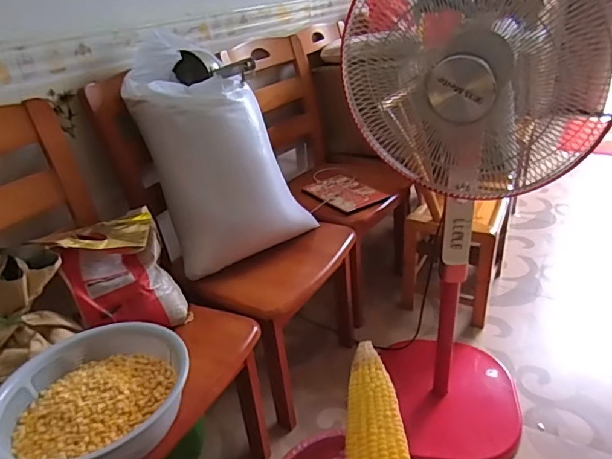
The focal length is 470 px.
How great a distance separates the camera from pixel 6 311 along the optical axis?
85.5 centimetres

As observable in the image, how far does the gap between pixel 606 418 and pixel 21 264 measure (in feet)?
4.479

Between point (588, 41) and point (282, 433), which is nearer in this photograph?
point (588, 41)

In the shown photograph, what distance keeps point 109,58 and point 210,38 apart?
13.85 inches

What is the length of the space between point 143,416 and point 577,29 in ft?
2.874

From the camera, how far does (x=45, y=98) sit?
40.23 inches

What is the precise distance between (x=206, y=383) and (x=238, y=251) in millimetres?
371

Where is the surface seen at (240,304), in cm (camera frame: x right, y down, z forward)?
(-15.1, 17.3, 111.1)

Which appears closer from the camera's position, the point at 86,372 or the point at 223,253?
the point at 86,372

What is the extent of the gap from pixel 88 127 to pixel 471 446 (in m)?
1.164

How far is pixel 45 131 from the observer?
97.9 cm

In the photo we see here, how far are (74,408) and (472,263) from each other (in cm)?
112.4

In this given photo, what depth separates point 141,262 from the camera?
1002 millimetres

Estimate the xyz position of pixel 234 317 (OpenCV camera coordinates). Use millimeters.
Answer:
(-151, 190, 1027)

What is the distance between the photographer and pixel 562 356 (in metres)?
1.403

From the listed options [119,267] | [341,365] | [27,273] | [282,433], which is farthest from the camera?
[341,365]

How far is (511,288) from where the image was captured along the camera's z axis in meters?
1.696

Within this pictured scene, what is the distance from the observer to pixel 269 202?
1175mm

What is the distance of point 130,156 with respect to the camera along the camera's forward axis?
113.6 centimetres

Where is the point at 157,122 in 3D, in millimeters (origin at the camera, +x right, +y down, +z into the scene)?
(-334, -241, 1098)

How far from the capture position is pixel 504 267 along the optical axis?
177.2 centimetres

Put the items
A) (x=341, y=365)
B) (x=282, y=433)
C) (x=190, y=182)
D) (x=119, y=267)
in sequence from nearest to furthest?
(x=119, y=267), (x=190, y=182), (x=282, y=433), (x=341, y=365)
